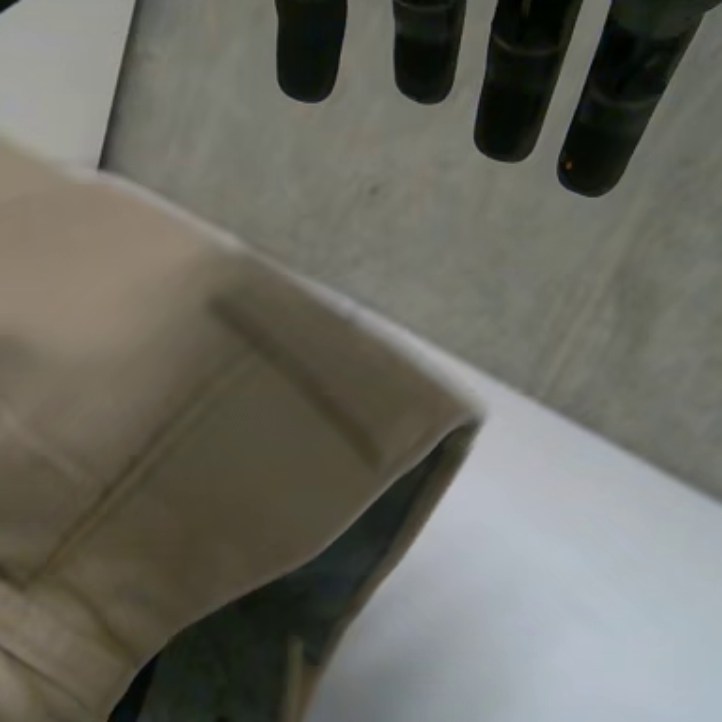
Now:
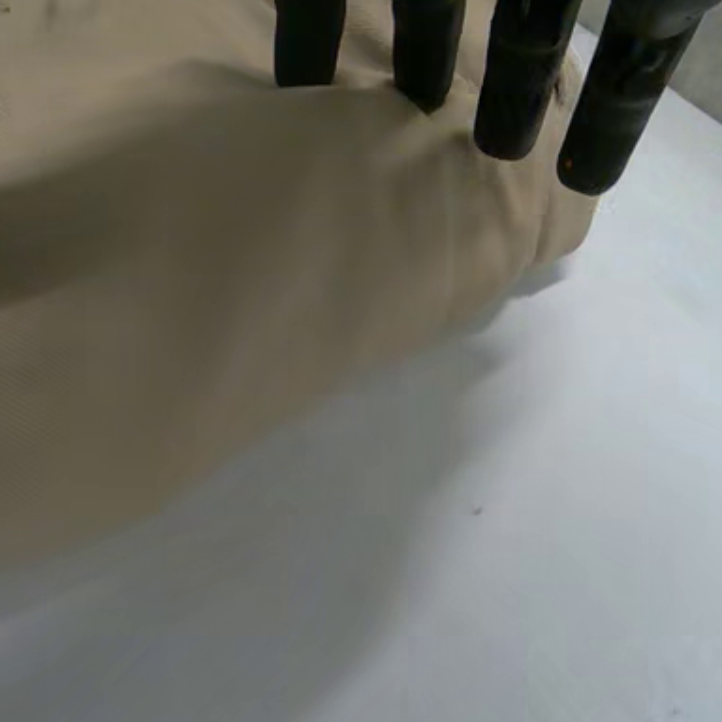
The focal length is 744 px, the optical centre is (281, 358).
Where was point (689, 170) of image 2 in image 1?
[638, 539]
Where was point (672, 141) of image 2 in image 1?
[612, 504]
